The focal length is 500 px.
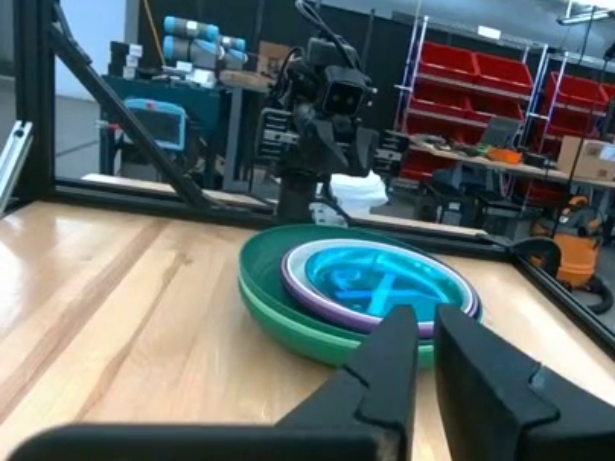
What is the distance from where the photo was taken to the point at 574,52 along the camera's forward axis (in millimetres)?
4837

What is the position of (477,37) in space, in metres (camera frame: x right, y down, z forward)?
(1.620, -1.843, 4.546)

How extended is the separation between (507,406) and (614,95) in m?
5.36

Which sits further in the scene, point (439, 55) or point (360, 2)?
point (360, 2)

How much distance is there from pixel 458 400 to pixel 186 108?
3288 mm

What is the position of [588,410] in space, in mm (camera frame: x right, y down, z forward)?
(35, 22, 57)

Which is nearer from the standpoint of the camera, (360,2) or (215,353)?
(215,353)

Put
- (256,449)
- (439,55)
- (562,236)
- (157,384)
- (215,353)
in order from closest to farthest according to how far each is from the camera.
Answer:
(256,449), (157,384), (215,353), (562,236), (439,55)

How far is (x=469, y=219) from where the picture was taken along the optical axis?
9.922 feet

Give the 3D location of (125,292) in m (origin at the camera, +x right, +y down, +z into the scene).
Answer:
(-0.178, 0.063, 0.516)

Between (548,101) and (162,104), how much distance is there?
353.2 centimetres

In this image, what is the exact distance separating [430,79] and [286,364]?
4224 millimetres

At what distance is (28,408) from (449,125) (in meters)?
4.31

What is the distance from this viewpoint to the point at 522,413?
0.06 metres

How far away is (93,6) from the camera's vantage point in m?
4.59

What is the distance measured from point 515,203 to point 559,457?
141.52 inches

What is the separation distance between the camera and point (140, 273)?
56.7 centimetres

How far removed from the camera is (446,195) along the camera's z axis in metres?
3.08

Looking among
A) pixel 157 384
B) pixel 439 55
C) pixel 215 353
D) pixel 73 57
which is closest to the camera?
pixel 157 384

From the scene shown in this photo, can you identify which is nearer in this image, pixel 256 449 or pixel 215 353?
pixel 256 449

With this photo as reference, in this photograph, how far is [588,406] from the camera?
5.8cm

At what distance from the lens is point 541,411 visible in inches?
2.24

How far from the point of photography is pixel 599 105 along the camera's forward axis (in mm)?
4345
